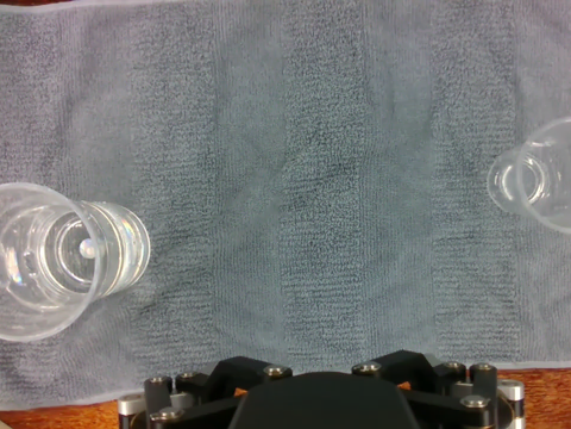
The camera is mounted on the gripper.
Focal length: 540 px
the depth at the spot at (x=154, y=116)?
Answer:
17.7 in.
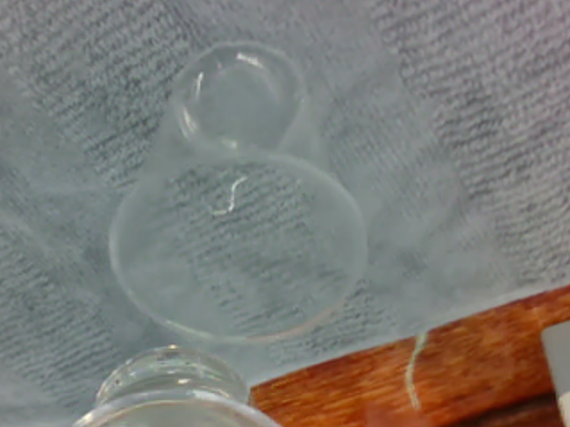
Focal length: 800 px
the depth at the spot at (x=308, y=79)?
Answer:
11.9 in.
